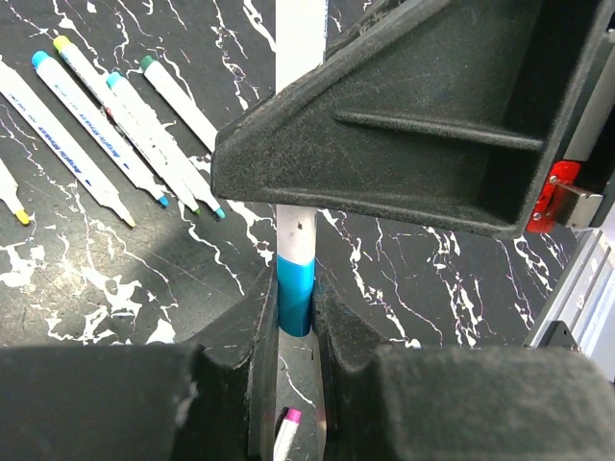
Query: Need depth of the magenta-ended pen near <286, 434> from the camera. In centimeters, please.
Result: Depth: 24.2 cm.
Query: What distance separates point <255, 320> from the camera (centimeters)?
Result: About 9.4 cm from the camera.
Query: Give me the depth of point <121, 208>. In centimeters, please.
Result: Looks like 22.0 cm.
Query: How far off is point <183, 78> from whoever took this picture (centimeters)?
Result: Close to 26.6 cm.
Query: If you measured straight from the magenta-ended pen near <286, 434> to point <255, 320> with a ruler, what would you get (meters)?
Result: roughly 0.184 m
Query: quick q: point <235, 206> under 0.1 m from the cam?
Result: No.
